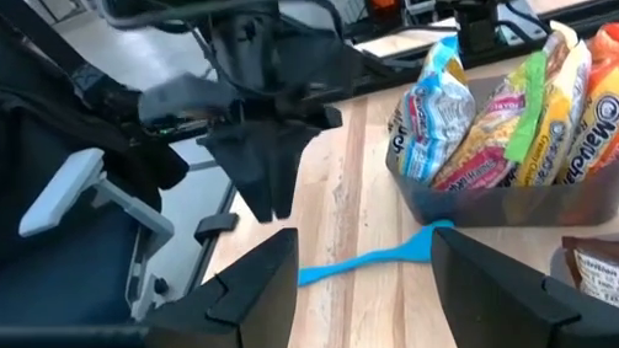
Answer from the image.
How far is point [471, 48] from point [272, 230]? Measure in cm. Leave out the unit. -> 37.3
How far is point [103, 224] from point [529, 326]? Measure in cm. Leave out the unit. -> 119.4
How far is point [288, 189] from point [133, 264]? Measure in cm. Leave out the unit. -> 81.9
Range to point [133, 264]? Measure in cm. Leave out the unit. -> 99.9
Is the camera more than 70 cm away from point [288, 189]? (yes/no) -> No.
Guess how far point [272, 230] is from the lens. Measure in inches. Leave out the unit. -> 18.9
